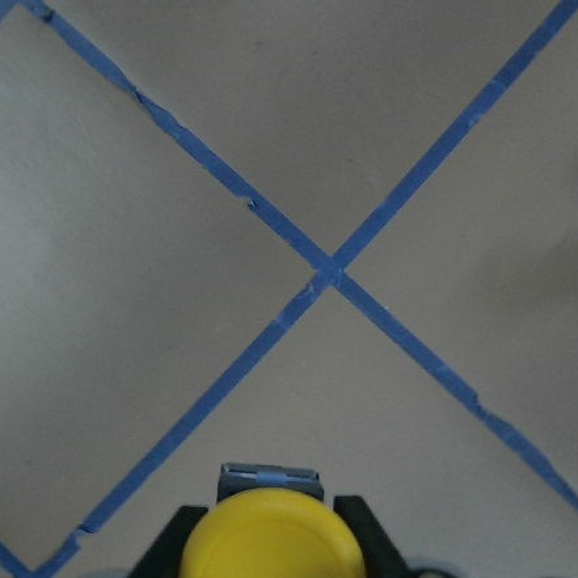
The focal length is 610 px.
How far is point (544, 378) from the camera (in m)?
0.330
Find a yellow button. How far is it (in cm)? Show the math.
Position in the image: (273, 560)
Edge pixels: (182, 558), (362, 558)
Size in pixels = 362 - 182 = 180 px
Actual size ~ 3.9 cm
Depth = focal length * actual size / size in pixels = 610 * 3.9 / 180 = 13.2 cm
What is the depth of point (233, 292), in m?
0.339
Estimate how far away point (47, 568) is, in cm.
34.3
